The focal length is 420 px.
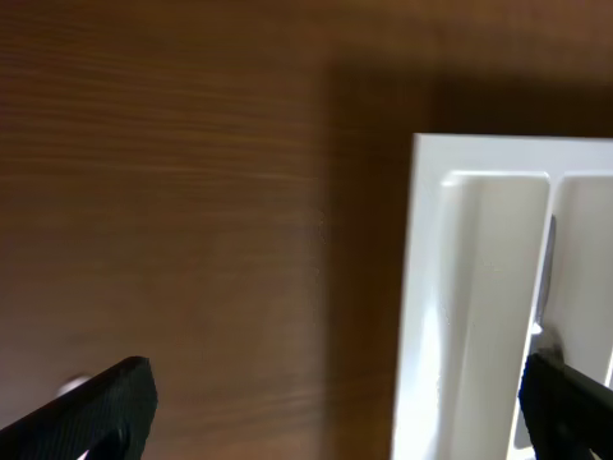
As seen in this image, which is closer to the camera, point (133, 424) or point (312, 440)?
point (133, 424)

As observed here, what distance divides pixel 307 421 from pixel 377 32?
259 mm

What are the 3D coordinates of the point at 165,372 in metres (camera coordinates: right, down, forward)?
(-0.085, 0.087, 0.260)

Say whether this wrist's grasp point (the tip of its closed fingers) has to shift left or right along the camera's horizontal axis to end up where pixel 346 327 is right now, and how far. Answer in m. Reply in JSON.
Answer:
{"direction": "right", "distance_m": 0.021}

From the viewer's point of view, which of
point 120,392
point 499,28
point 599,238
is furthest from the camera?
point 599,238

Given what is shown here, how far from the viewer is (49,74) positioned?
0.212 metres

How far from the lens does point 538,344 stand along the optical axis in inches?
13.07

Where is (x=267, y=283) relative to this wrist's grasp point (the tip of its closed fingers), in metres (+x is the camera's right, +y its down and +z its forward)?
(-0.031, -0.001, 0.167)

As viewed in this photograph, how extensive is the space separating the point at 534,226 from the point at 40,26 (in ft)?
0.933

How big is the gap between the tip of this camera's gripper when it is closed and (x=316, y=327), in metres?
0.185

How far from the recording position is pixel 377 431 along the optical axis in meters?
0.309

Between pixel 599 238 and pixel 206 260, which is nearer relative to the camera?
pixel 206 260

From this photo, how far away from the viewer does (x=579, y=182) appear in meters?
0.291

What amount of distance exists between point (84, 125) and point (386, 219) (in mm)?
179

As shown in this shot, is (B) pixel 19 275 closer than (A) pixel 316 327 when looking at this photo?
Yes

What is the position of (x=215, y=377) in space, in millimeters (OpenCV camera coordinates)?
(-57, 94, 268)

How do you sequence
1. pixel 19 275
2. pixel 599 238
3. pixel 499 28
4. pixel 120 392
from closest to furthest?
pixel 120 392, pixel 19 275, pixel 499 28, pixel 599 238

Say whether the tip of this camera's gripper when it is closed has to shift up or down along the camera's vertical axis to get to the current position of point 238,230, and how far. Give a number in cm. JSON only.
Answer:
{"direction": "up", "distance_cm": 3.4}

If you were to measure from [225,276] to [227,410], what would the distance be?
9.3 cm

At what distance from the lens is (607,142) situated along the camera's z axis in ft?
0.790

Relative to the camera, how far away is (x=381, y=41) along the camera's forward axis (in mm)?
244

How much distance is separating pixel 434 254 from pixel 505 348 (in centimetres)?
7.8

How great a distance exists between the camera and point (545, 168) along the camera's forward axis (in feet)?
0.776

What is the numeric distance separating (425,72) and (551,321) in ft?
0.739

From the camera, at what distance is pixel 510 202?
10.14 inches

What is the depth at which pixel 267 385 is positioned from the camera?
278 mm

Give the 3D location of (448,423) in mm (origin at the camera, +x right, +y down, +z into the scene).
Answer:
(115, 156, 323)
